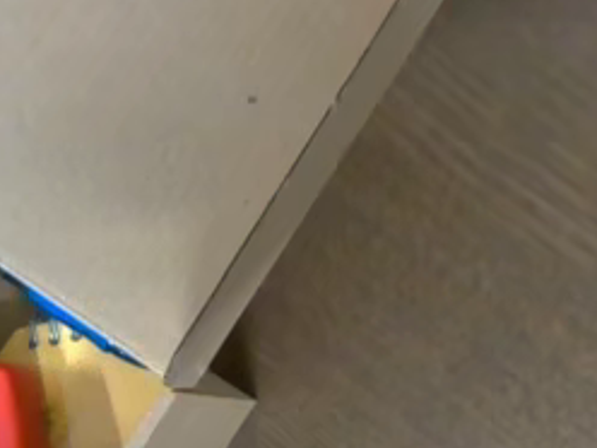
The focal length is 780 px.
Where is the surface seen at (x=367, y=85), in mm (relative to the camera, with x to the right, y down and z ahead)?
(19, -37, 214)

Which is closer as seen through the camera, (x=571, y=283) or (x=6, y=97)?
(x=6, y=97)

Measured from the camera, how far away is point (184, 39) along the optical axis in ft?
0.70

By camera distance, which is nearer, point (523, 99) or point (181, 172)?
point (181, 172)

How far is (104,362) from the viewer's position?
0.28 meters

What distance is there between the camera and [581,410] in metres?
0.27

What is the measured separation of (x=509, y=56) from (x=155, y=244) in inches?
6.81

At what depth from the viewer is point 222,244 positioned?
0.20 meters

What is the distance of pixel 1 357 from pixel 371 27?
0.18 meters

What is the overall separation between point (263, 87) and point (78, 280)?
0.228 ft

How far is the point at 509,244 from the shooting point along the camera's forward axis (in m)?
0.29

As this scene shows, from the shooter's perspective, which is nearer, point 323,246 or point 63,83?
point 63,83

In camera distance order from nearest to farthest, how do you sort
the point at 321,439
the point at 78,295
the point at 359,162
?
1. the point at 78,295
2. the point at 321,439
3. the point at 359,162

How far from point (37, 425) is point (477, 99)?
0.660 feet

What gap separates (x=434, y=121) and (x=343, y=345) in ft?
0.31

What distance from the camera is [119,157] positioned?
210 mm

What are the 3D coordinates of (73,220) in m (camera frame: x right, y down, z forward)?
(-0.059, -0.001, 0.207)

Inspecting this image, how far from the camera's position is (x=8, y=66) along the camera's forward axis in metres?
0.22

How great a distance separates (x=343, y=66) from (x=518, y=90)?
0.401 ft

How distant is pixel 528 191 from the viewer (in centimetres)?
29.2

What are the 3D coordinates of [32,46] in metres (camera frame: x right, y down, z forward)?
(-0.073, -0.049, 0.222)

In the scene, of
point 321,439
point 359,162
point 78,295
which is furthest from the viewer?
point 359,162

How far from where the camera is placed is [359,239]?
0.30 m
